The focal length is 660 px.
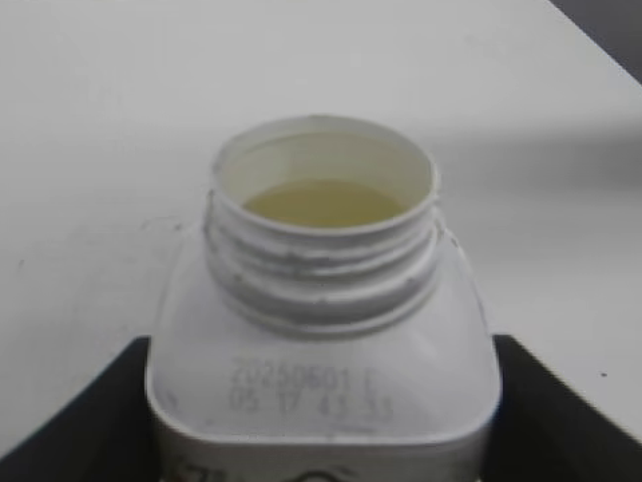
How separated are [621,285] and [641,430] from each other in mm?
68

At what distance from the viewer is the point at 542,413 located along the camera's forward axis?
0.306ft

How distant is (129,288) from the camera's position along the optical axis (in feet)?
0.847

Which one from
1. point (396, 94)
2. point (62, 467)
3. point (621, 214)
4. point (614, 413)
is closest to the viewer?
point (62, 467)

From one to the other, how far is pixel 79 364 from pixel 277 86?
0.725 ft

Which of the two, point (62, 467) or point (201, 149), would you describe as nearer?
point (62, 467)

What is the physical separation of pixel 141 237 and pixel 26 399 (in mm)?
85

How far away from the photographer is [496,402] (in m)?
0.105

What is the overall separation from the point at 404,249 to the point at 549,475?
1.36 inches

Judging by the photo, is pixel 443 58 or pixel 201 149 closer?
pixel 201 149

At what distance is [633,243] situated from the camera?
28.4 centimetres

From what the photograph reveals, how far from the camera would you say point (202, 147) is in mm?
339

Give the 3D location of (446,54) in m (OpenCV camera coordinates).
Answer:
(0.083, -0.124, 0.432)

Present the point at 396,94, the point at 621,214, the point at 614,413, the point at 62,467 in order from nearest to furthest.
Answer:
the point at 62,467 < the point at 614,413 < the point at 621,214 < the point at 396,94

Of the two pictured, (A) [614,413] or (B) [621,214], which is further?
(B) [621,214]

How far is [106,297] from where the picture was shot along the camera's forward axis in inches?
10.01

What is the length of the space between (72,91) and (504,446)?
35.2 cm

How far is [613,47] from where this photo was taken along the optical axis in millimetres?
591

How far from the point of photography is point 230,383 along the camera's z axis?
0.098m

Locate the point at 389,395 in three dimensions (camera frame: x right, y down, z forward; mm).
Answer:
(10, 22, 97)

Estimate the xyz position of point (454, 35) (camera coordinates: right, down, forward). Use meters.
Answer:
(0.094, -0.145, 0.458)

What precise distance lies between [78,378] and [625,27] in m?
0.551

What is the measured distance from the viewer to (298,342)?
9.8 centimetres
